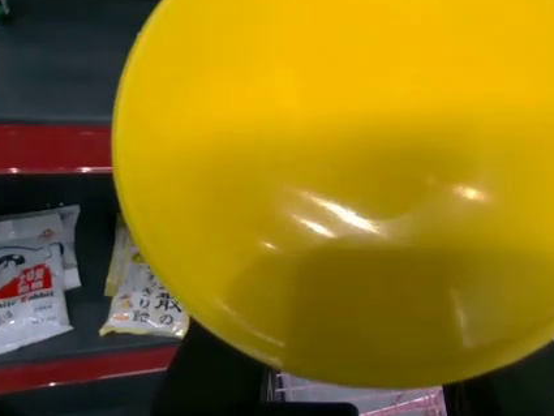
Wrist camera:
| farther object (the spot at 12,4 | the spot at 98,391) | The spot at 98,391. |
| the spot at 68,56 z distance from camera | 43.5 cm. |
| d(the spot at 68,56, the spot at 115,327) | 39.3 cm. |
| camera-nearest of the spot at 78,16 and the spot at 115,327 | The spot at 78,16. |
